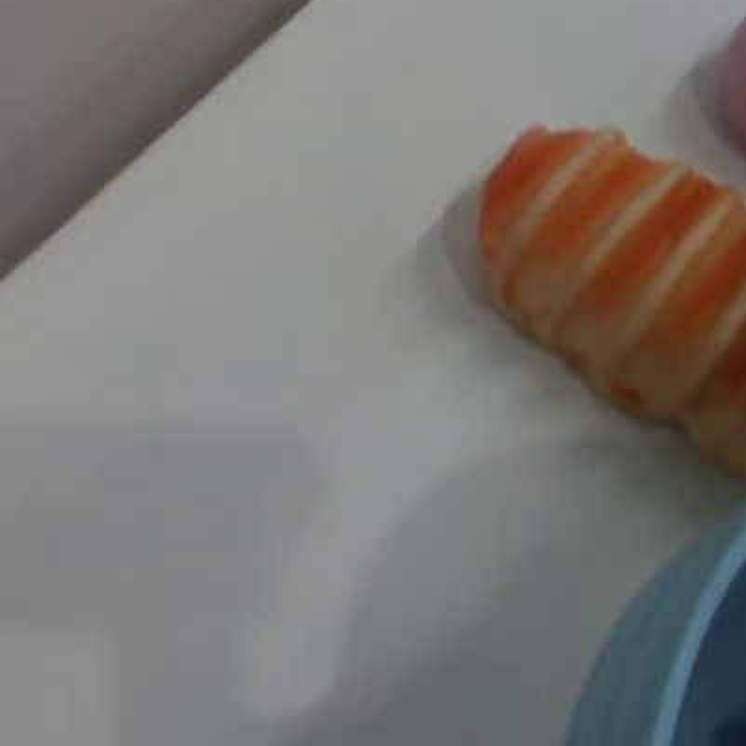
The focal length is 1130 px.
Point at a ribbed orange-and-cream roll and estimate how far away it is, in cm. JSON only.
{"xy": [698, 313], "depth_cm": 28.0}
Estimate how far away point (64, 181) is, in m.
0.37
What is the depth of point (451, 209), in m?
0.34
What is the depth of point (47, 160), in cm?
36.0
